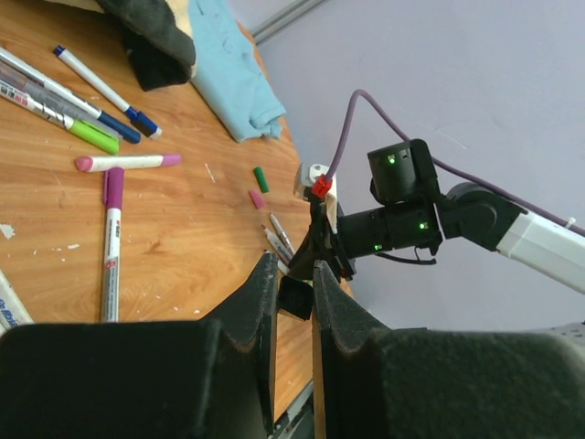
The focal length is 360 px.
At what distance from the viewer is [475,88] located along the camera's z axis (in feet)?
2.374

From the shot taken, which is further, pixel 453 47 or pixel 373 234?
pixel 453 47

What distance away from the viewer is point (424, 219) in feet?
1.362

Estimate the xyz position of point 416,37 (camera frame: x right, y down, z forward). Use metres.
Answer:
(0.255, -0.401, 0.765)

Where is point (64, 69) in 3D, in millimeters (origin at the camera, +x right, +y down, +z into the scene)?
(-203, -133, 306)

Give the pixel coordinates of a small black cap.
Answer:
(293, 297)

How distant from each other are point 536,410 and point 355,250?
0.418 meters

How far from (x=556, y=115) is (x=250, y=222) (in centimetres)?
61.9

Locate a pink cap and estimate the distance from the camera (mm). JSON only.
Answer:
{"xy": [257, 198], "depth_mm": 527}

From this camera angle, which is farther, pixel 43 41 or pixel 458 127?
pixel 458 127

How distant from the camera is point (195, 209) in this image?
395 mm

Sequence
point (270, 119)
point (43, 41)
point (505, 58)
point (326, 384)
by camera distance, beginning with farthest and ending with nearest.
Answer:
point (505, 58) → point (270, 119) → point (43, 41) → point (326, 384)

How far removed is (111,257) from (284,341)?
257 mm

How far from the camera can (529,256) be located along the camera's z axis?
39.2 cm

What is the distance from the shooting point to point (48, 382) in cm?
3.1

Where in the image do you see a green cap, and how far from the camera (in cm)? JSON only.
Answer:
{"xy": [260, 174], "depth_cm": 56.6}

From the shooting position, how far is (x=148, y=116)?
0.385 metres

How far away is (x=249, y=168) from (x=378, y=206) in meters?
0.352

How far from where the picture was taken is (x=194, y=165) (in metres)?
0.426

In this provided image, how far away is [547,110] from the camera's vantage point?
677mm
